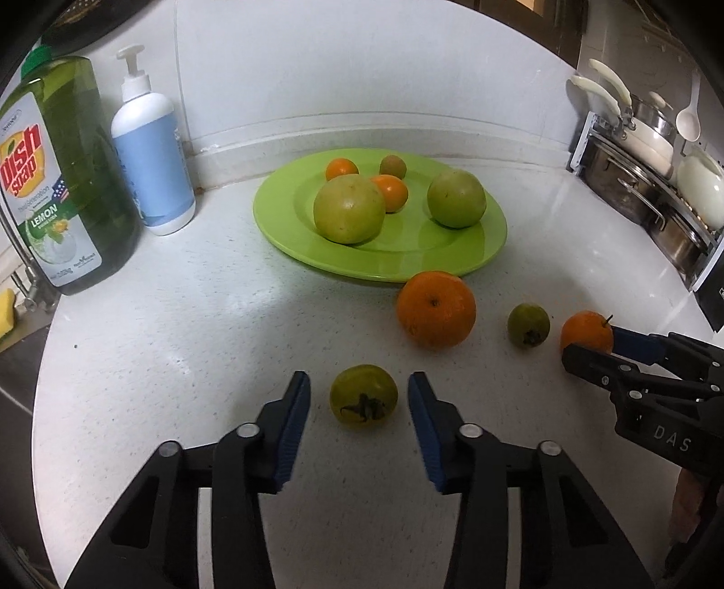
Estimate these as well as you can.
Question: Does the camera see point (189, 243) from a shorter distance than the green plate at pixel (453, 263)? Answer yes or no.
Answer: No

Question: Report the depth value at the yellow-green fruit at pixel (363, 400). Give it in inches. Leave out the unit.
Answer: 4.2

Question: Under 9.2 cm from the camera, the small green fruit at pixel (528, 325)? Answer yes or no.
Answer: No

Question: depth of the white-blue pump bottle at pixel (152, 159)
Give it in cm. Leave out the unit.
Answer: 15.3

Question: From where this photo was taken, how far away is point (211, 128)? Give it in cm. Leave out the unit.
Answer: 22.6

